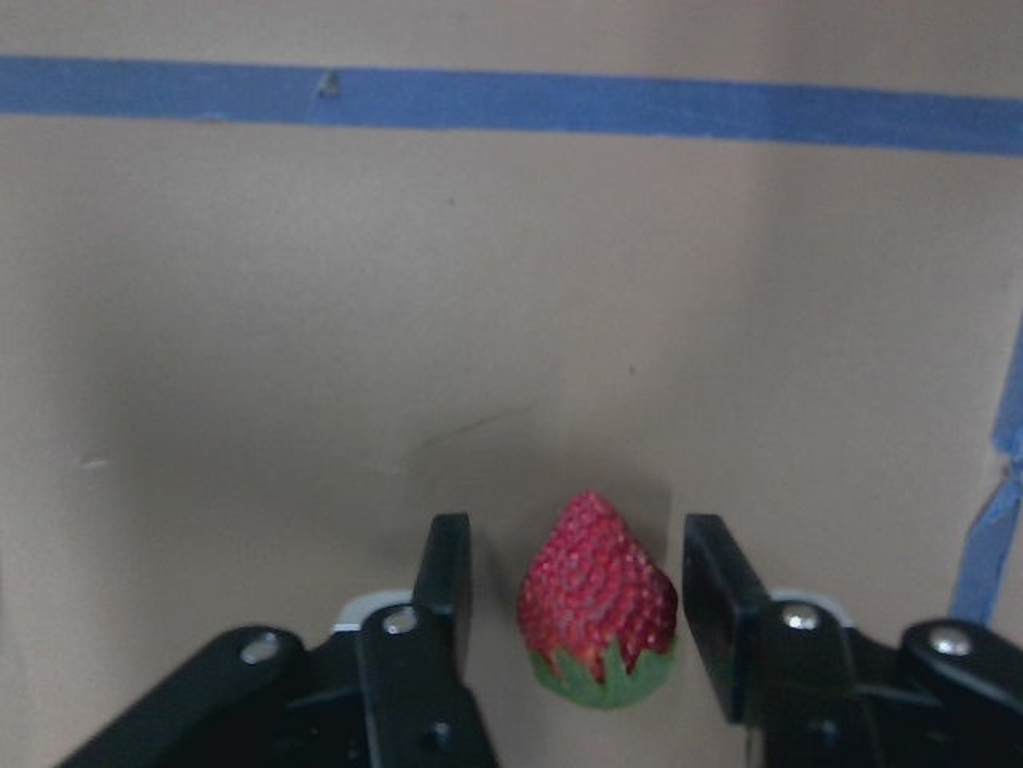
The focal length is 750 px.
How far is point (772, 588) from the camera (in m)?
0.16
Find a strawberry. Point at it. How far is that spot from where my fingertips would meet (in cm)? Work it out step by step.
Where the fingertips would meet: pixel (578, 563), depth ≈ 15.9 cm
Strawberry: pixel (598, 607), depth ≈ 13.5 cm
Ahead = object depth − fingertip depth = 13.5 − 15.9 = -2.4 cm
Right of the fingertips ≈ 0.2 cm
Down from the fingertips ≈ 0.2 cm
Total distance = √(ahead² + right² + down²) = √((-2.4)² + 0.2² + 0.2²) = 2.4 cm
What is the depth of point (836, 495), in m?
0.15
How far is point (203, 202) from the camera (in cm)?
13.8
